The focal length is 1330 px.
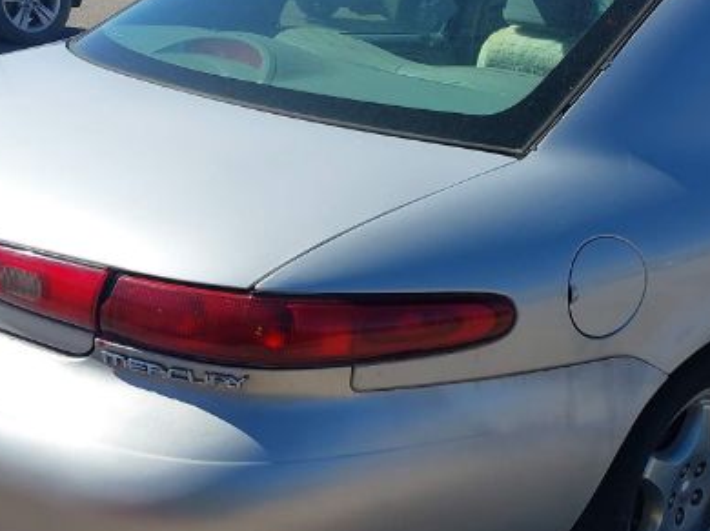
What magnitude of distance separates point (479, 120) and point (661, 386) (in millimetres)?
632

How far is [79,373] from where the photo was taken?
220 centimetres

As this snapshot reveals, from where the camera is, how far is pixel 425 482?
86.2 inches

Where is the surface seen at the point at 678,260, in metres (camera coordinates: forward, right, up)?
(2.53, 0.62, 0.01)

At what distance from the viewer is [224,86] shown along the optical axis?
9.30 feet

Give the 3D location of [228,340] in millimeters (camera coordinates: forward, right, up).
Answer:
(2101, -197, -119)

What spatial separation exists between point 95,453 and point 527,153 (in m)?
0.96

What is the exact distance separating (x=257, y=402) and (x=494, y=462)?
44cm

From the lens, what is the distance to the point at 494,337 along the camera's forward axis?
2.24 meters

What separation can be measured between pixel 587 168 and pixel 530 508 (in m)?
0.64

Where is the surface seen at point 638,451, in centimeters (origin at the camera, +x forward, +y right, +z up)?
(258, 56, -37)

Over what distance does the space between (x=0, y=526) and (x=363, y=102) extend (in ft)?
3.51

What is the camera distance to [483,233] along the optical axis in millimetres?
2270

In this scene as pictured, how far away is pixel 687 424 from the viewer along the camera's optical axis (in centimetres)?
283

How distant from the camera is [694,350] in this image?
260 centimetres

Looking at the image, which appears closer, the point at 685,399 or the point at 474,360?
the point at 474,360

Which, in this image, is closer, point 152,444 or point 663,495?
point 152,444

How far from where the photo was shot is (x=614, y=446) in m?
2.47

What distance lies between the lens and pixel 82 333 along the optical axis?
221 centimetres

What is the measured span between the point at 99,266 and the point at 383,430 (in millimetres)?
528

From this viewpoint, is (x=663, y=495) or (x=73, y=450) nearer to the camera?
(x=73, y=450)
